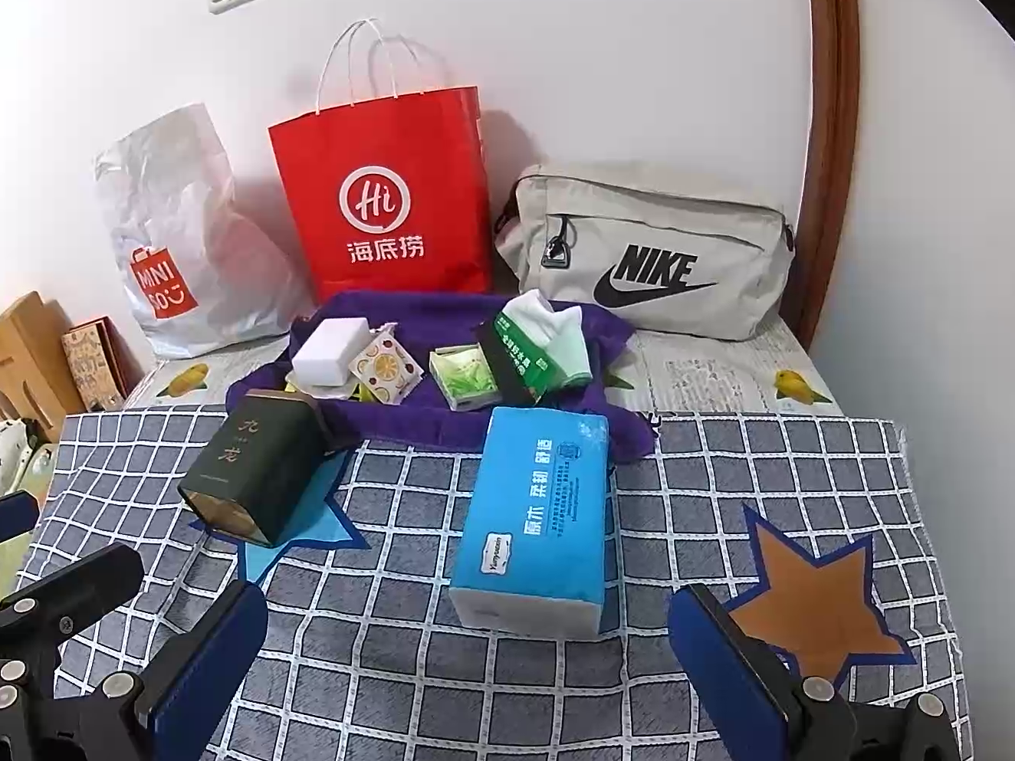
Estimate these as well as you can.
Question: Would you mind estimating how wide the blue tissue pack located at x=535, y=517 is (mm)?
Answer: 85

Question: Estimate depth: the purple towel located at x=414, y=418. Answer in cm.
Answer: 39.5

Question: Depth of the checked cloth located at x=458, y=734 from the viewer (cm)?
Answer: 24.5

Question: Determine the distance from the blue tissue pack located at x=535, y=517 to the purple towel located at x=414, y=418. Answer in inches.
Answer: 6.2

